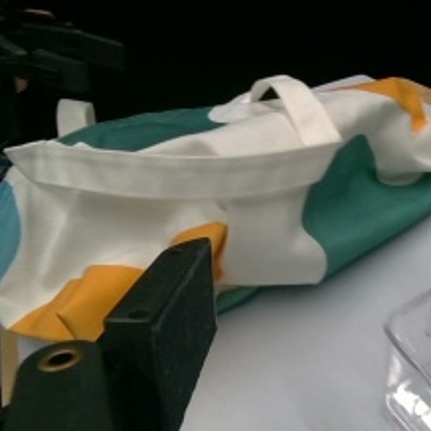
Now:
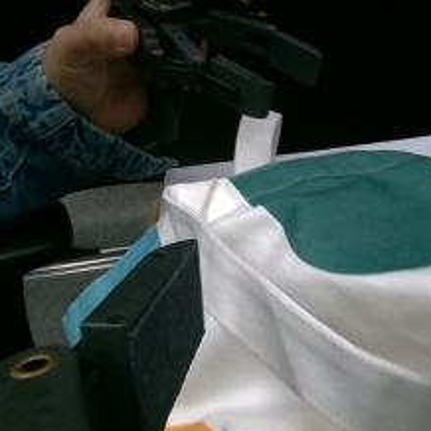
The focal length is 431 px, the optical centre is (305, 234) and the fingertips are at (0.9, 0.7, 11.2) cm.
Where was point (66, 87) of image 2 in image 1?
out of view
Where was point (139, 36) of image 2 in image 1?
out of view
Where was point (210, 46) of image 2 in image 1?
[29, 47]
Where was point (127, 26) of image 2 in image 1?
out of view
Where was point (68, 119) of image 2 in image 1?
out of view
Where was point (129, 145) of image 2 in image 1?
out of view
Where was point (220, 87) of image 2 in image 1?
[45, 72]
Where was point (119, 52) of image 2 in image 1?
out of view
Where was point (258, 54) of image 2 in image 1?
[72, 53]
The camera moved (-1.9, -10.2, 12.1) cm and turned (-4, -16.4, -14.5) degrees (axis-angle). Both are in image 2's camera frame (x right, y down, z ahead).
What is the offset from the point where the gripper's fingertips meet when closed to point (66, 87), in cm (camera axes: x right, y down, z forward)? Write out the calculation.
Match in image 1: out of view, so can't triangulate
Depth ≈ 28.8 cm
Right of the camera ≈ -16.1 cm
Down from the camera ≈ -9.9 cm
From the fingertips = (right, down, depth) - fingertips = (-16.1, -9.9, 28.8) - (0.9, 0.7, 11.2) = (-17.0, -10.6, 17.6) cm
Would closing now pinch that exact spot? no
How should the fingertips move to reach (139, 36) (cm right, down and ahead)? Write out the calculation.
Match in image 1: out of view, so can't triangulate
Depth ≈ 25.5 cm
Right of the camera = (x - centre x) × depth / focal length = (139 - 305) × 25.5 / 431 = -9.8 cm
Down from the camera = (y - centre y) × depth / focal length = (36 - 234) × 25.5 / 431 = -11.7 cm
From the fingertips = (right, down, depth) - fingertips = (-9.8, -11.7, 25.5) - (0.9, 0.7, 11.2) = (-10.7, -12.4, 14.3) cm
Would closing now pinch that exact spot? no
